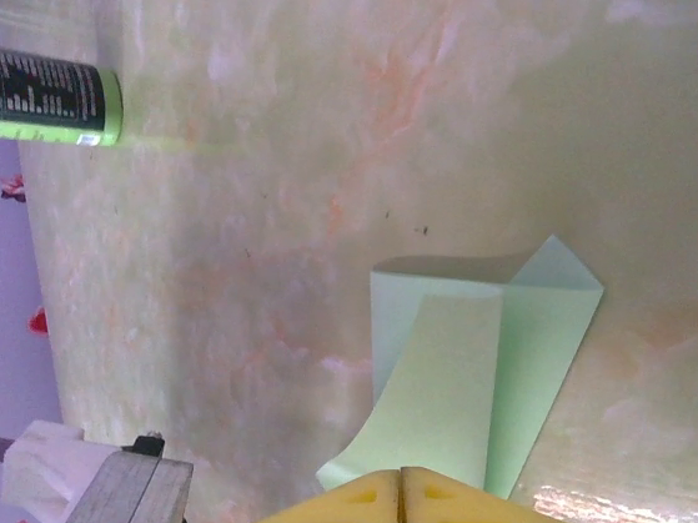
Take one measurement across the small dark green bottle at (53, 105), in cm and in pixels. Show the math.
Physical span ~ 4.8 cm
Edges: (50, 141), (57, 59)
Span in pixels = sqrt((57 - 50)**2 + (141 - 59)**2) = 82 px
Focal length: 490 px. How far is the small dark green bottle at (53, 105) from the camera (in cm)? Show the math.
Distance from the camera = focal length * physical span / span in pixels = 490 * 4.8 / 82 = 28.7 cm
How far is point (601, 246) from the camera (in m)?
0.114
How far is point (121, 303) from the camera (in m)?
0.364
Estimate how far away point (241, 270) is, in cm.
23.1
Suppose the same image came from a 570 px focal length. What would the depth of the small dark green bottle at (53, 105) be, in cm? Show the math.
Distance from the camera = focal length * physical span / span in pixels = 570 * 4.8 / 82 = 33.4 cm
